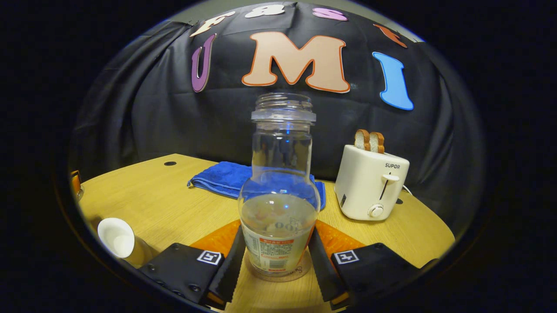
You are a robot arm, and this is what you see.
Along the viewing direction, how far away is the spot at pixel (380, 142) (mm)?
Looks like 270 mm.
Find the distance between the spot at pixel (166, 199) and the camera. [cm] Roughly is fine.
I'd say 24 cm.
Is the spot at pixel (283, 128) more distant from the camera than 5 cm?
yep
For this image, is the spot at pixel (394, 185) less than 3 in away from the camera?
nope
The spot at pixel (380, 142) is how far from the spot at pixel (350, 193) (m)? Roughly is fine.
My estimate is 0.16 m.
